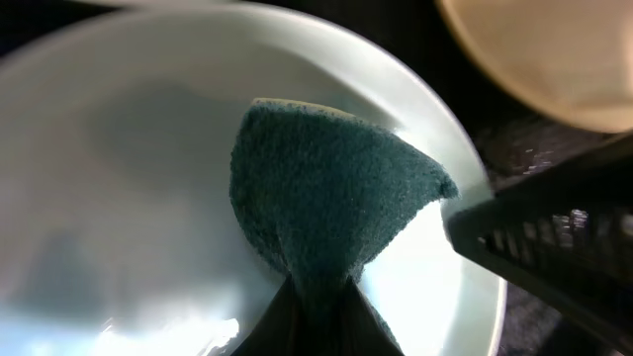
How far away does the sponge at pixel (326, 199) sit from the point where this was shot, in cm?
9.3 cm
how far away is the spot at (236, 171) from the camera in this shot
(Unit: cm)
10.0 cm
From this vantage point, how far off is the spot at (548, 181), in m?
0.089 m
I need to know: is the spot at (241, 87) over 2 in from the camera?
yes
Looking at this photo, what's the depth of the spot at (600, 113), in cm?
14.6 cm
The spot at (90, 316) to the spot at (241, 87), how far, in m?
0.088 m
